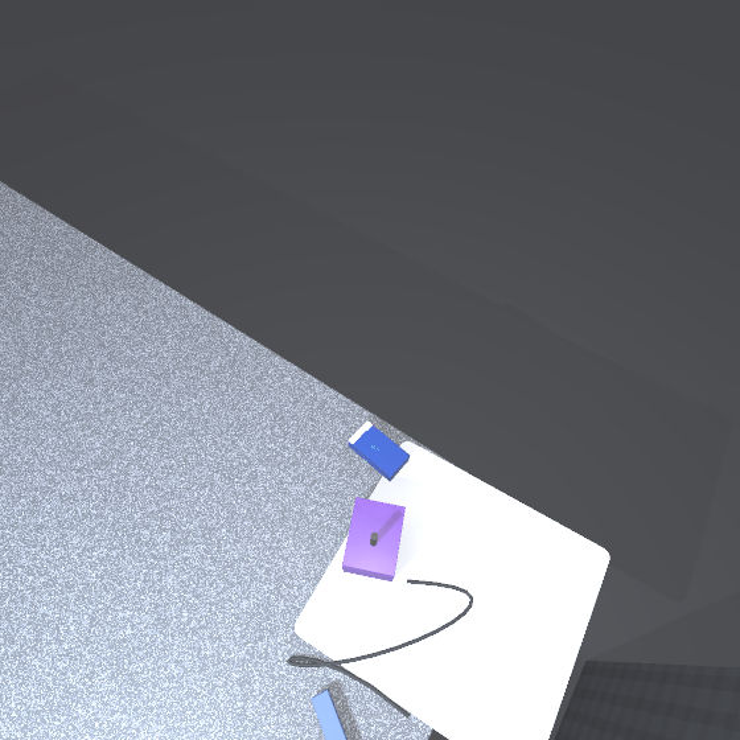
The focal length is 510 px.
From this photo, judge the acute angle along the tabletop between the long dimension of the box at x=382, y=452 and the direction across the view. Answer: 41°.
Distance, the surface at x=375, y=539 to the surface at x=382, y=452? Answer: 14.8 centimetres.
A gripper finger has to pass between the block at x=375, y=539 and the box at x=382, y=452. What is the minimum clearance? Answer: 4.4 centimetres.
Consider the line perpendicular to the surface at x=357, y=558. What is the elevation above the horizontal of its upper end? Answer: 90°.
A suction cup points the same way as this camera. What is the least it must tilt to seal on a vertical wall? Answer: 61°.
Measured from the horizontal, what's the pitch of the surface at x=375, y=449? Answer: 0°.
